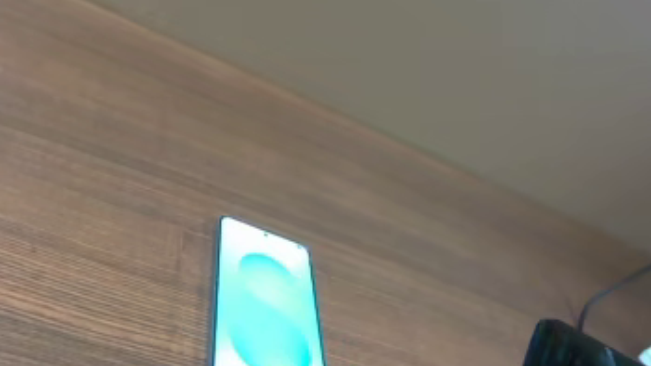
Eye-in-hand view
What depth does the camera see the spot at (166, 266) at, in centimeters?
34.7 cm

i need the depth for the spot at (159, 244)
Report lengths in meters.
0.356 m

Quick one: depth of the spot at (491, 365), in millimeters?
462 mm

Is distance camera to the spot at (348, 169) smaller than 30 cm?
No

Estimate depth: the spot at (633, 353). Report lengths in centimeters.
61.1 cm

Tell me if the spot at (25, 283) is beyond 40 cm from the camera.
No

